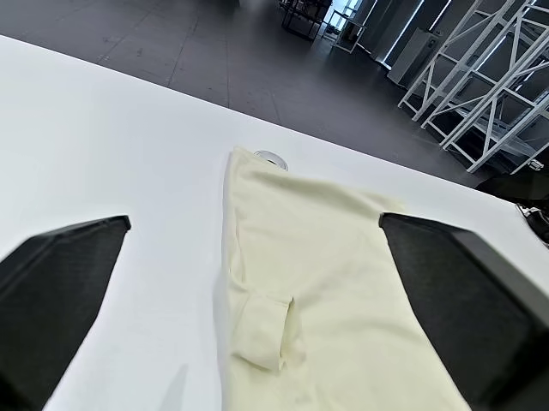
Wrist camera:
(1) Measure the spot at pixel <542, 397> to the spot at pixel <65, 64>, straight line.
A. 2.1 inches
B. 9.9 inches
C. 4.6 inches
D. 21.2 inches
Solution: D. 21.2 inches
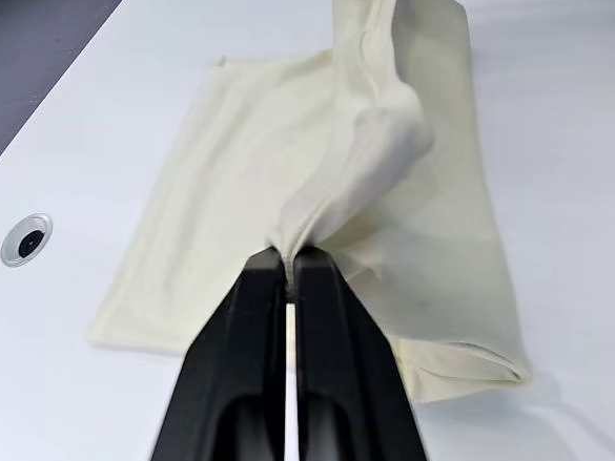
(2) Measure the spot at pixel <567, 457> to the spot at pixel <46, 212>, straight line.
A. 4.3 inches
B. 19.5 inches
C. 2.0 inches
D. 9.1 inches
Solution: B. 19.5 inches
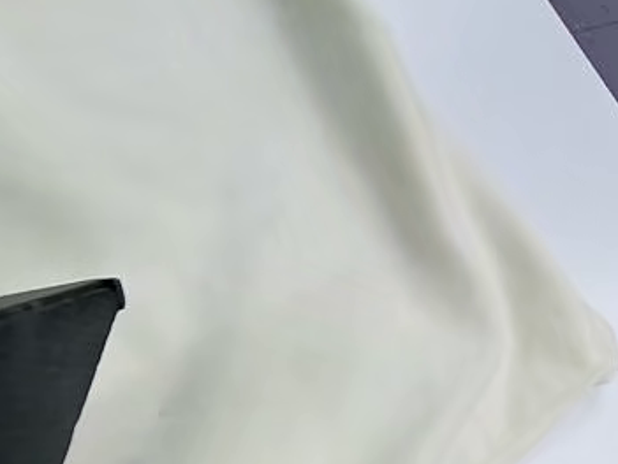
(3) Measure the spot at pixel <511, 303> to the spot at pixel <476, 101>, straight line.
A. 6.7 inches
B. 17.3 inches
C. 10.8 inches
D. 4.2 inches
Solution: D. 4.2 inches
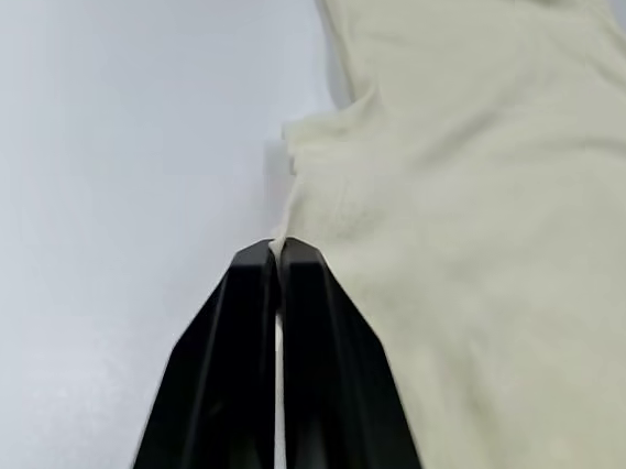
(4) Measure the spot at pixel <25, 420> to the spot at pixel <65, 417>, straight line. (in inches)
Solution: 0.5 inches
